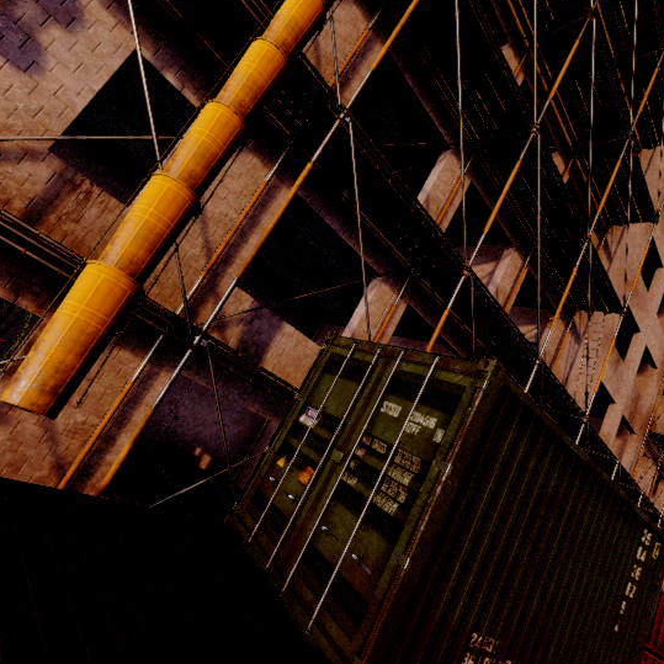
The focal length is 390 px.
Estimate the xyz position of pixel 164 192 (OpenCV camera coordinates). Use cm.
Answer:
(-146, -122, 342)

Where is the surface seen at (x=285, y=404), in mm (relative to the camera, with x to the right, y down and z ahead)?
(-952, 1472, 8023)

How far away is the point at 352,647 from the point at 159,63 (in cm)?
762

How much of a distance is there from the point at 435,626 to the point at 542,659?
2.20 m

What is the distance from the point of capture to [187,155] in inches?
142

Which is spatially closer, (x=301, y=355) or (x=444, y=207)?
(x=301, y=355)

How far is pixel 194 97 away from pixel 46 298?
385 centimetres

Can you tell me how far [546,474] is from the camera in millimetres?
3930

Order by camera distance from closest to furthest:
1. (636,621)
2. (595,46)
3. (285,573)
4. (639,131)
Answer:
(285,573) → (636,621) → (595,46) → (639,131)

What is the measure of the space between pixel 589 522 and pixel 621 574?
155 centimetres

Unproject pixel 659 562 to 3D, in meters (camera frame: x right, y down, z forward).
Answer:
(5.01, 3.52, 6.07)

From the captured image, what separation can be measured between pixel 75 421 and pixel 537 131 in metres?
10.9

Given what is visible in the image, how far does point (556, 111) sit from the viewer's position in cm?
1273

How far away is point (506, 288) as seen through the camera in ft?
40.2

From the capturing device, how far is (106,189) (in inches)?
494

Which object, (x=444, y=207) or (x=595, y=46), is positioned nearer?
(x=444, y=207)

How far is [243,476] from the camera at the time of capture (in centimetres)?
1622

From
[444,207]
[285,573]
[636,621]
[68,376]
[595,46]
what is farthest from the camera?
[595,46]

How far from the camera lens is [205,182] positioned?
3726mm

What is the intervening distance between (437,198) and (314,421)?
7580 millimetres

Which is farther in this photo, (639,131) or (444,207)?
(639,131)

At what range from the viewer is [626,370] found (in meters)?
19.1

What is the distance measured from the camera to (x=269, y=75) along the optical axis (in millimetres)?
4122
